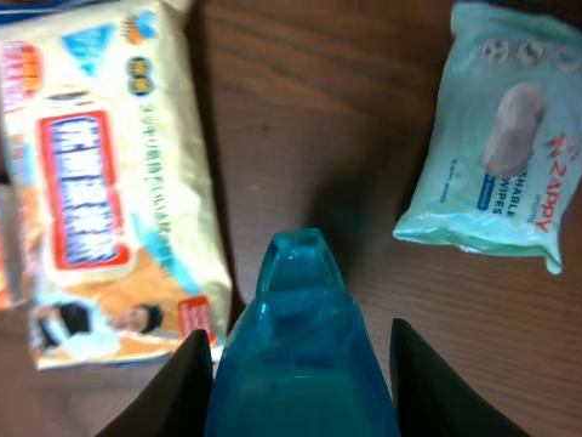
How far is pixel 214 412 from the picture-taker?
0.078 metres

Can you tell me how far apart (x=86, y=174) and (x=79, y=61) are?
5.9cm

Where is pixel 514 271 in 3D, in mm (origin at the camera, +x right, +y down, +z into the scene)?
(124, 29, 218)

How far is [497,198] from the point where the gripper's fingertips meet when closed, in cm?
14.0

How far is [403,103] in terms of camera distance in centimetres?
21.9

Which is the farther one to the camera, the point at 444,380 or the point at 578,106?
the point at 578,106

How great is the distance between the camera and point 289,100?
0.744ft

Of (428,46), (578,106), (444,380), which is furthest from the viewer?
(428,46)

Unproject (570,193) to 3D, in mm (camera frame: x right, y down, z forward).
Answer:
(132, -12, 184)

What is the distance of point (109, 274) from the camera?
0.697 feet

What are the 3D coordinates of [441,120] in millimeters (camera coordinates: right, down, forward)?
(76, -49, 197)

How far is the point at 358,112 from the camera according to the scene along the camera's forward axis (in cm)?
22.2

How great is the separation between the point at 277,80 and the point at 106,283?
0.148 m

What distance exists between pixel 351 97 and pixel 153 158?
0.373ft

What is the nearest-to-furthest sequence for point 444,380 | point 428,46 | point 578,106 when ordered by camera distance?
point 444,380 → point 578,106 → point 428,46

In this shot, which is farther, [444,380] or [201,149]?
[201,149]

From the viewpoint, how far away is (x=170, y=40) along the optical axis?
0.666 ft

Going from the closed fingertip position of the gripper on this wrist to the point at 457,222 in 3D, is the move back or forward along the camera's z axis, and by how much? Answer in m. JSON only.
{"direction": "forward", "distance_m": 0.097}

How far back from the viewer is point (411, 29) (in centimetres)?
21.6

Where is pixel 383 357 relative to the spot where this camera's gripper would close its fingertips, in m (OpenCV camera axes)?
(0.055, 0.047, 0.136)

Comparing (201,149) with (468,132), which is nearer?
(468,132)

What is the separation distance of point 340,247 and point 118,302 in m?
0.126

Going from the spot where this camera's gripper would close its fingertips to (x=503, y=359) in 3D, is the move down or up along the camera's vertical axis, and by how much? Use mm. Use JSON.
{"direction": "down", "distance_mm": 46}

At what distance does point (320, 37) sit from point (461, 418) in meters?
0.212

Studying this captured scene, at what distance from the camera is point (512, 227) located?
18.6 centimetres

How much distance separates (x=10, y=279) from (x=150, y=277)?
91 mm

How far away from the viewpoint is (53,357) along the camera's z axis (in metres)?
0.234
